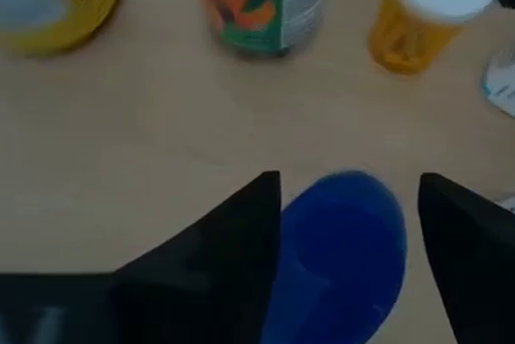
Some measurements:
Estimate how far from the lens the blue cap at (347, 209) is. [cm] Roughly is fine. 12
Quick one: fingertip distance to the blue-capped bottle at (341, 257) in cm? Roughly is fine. 2
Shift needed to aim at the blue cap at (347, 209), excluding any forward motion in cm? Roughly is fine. left 0; down 1
